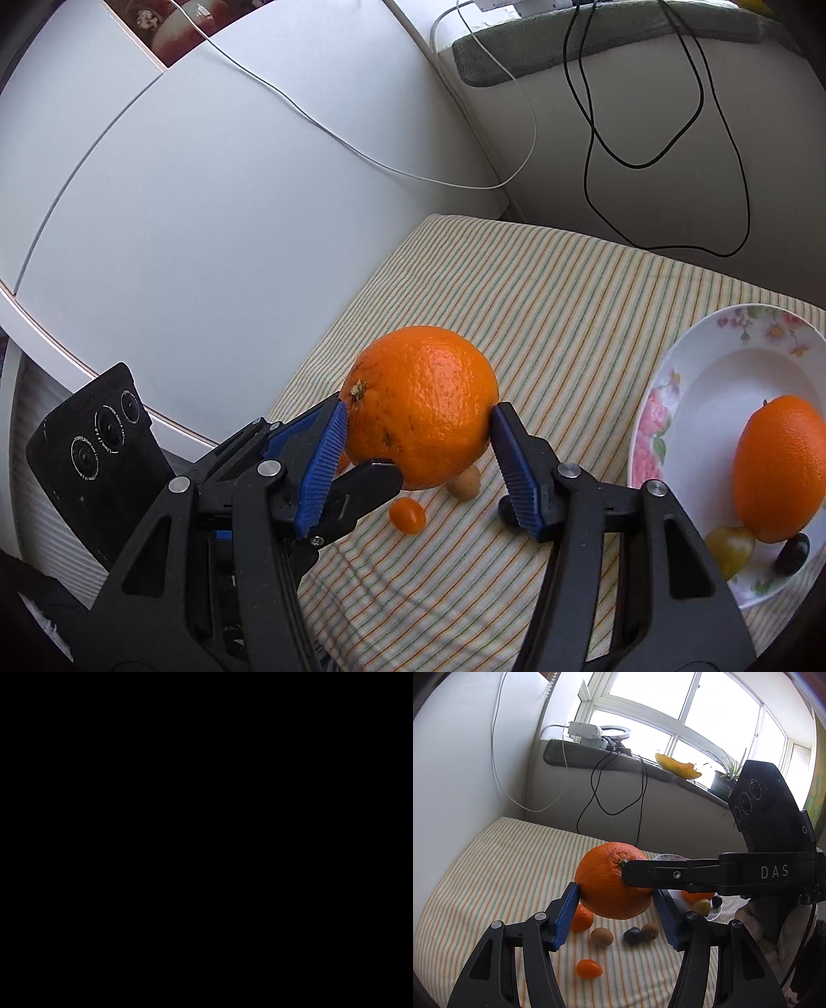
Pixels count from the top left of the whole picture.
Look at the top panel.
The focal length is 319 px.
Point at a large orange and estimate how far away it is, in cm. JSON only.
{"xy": [421, 404], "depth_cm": 9.9}
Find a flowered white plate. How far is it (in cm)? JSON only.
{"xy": [657, 414], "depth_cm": 12.8}
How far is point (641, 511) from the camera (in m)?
0.05
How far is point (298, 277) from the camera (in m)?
0.37
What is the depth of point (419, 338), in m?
0.12
